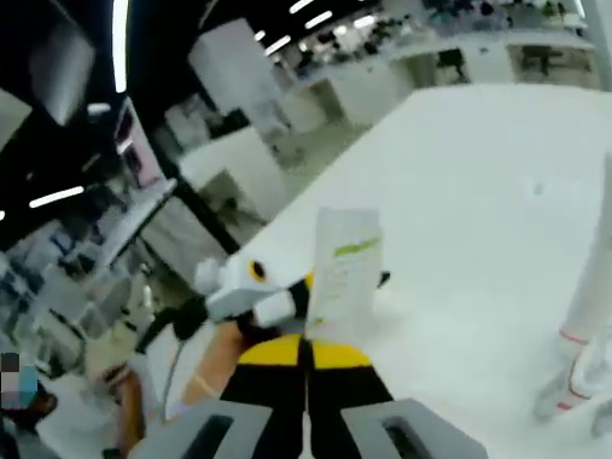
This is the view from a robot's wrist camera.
Less than 0.14 meters from the camera: is that where the point at column 454, row 237 is? Answer yes or no. No
Less than 0.22 meters from the camera: is that where the point at column 155, row 195 is? Answer yes or no. No
Less than 0.09 meters from the camera: is that where the point at column 423, row 344 is? Answer yes or no. No
Less than 0.2 meters from the camera: is that where the point at column 499, row 88 is? Answer yes or no. No
Less than 0.12 meters from the camera: is that where the point at column 493, row 231 is? Answer yes or no. No
Less than 0.3 meters from the camera: is that where the point at column 328, row 180 is? Answer yes or no. No
